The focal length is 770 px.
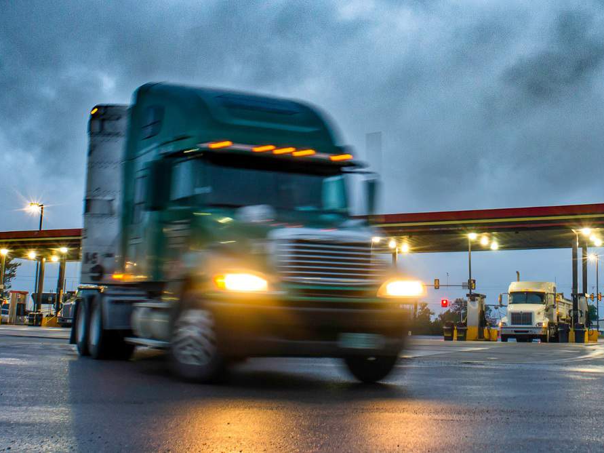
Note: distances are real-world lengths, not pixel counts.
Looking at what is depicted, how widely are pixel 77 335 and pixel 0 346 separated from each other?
3321 mm

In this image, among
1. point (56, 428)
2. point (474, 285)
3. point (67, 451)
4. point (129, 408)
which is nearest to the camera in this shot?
point (67, 451)

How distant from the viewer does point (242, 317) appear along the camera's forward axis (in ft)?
27.9

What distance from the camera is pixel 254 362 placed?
13.6 meters

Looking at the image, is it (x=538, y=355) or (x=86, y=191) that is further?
(x=538, y=355)

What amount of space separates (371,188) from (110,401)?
469 centimetres

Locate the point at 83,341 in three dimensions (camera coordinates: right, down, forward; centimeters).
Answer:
(-387, 204, 1372)

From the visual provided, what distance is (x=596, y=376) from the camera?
1174 cm

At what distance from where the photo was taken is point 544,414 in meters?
6.74

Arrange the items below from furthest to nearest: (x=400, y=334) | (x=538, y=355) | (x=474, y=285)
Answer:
(x=474, y=285) > (x=538, y=355) > (x=400, y=334)

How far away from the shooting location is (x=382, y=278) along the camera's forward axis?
29.8 feet

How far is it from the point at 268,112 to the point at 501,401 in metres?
4.83

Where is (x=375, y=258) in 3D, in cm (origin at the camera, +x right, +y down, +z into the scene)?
(86, 38, 911)

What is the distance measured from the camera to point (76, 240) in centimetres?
5320

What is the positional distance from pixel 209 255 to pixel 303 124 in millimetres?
2547

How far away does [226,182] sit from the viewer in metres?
9.64

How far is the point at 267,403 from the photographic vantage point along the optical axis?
7306 mm

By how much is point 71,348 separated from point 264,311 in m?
9.84

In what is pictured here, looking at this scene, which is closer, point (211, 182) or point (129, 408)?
point (129, 408)

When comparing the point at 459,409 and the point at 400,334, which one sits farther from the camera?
the point at 400,334

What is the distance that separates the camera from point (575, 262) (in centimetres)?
4433

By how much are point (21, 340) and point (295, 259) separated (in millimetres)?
14596

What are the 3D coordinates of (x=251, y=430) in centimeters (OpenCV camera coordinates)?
(-37, 146, 555)
